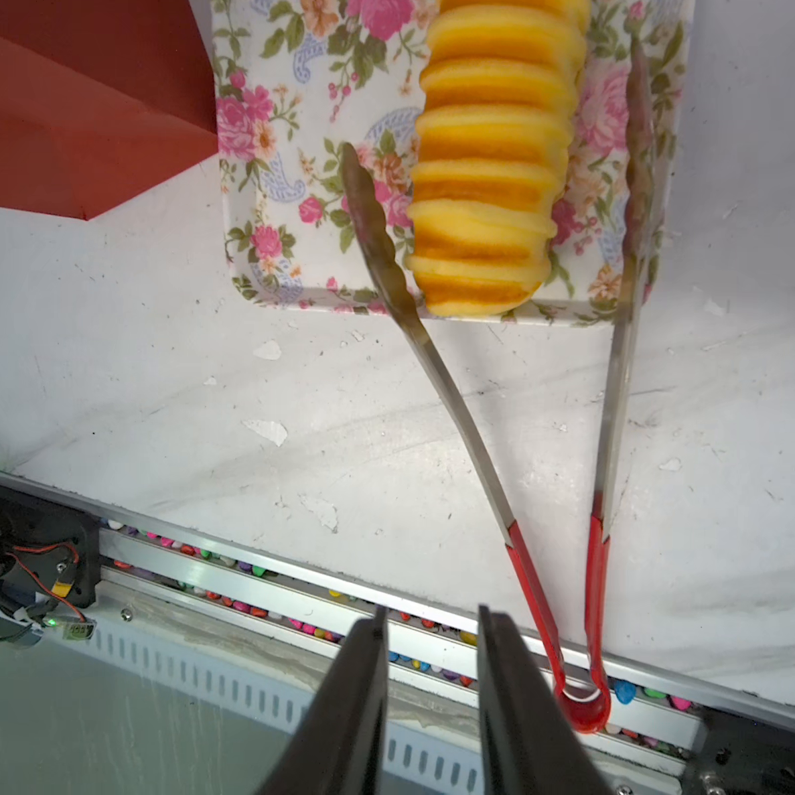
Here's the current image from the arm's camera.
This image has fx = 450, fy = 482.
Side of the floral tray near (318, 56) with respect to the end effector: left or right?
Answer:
Left.
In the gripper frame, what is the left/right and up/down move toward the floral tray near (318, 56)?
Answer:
5.7 cm left, 12.4 cm up.
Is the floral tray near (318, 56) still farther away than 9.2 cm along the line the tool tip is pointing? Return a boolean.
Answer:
True
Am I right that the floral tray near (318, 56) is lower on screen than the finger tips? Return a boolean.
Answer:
False.
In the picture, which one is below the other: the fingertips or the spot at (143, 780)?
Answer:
The spot at (143, 780).
